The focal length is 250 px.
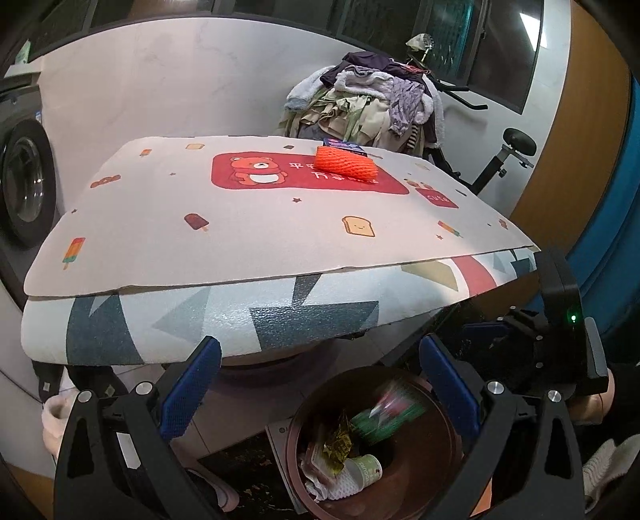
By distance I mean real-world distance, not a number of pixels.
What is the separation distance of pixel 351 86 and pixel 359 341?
3.382ft

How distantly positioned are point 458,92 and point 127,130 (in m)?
1.933

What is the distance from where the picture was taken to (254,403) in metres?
0.552

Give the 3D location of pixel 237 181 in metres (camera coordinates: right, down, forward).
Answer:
(-0.125, -0.131, 0.349)

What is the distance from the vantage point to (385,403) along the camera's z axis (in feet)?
1.239

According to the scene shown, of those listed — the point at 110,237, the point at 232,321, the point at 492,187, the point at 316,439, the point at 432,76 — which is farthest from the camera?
the point at 492,187

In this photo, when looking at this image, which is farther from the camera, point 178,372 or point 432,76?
point 432,76

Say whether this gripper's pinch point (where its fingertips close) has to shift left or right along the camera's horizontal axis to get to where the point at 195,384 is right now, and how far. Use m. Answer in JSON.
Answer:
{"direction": "left", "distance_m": 0.049}

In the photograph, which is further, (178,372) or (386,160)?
(386,160)

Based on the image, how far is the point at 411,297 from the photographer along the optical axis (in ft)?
0.820

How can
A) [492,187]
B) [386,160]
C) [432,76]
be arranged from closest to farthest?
[386,160]
[432,76]
[492,187]

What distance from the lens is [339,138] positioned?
922mm

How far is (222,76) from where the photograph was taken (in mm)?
834

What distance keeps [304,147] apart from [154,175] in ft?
1.205

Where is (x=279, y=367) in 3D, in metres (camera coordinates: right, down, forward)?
(-0.102, 0.262, 0.596)

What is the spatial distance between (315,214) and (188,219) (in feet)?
0.526

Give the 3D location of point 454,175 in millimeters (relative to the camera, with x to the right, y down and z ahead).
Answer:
(679, -452, 1041)

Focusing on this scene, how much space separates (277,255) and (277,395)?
1.625ft

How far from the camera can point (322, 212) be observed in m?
0.324

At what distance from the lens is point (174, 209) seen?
26.5cm

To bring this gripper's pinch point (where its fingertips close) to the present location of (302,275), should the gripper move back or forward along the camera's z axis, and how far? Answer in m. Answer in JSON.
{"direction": "forward", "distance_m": 0.102}

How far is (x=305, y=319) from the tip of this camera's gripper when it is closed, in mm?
73

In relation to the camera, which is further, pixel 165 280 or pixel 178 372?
pixel 165 280

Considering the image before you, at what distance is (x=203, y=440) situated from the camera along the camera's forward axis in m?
0.445

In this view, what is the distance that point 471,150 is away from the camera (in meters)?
1.246

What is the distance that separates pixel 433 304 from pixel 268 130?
1.260 metres

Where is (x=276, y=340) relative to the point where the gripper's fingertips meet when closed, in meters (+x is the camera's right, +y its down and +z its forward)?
(-0.033, 0.024, 0.057)
